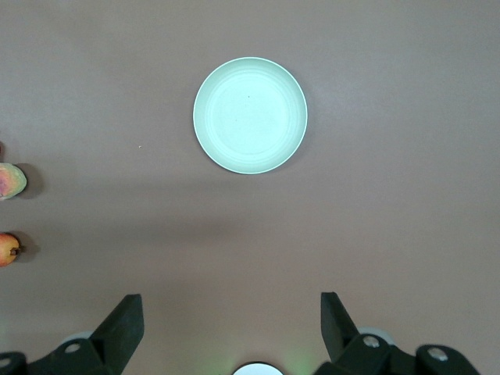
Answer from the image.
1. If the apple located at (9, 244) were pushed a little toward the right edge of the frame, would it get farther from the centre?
No
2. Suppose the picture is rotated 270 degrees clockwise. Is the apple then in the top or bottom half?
Bottom
